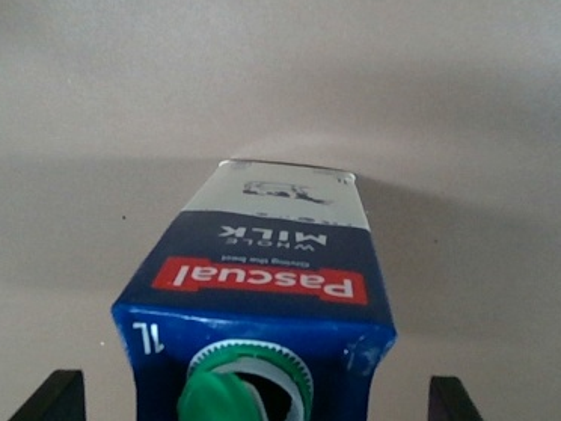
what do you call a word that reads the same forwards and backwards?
a palindrome

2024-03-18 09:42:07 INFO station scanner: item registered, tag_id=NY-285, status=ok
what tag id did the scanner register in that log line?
the tag id it registered was NY-285.

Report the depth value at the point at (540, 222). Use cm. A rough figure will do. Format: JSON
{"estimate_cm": 33}

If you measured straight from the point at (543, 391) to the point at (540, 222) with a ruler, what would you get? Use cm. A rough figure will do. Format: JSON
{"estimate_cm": 11}

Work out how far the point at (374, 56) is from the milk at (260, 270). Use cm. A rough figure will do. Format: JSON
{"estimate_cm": 18}

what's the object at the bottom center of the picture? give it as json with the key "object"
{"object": "milk carton"}

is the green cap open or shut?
open

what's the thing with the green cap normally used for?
holding and pouring milk

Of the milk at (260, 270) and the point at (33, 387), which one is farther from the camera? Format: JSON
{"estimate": "point at (33, 387)"}

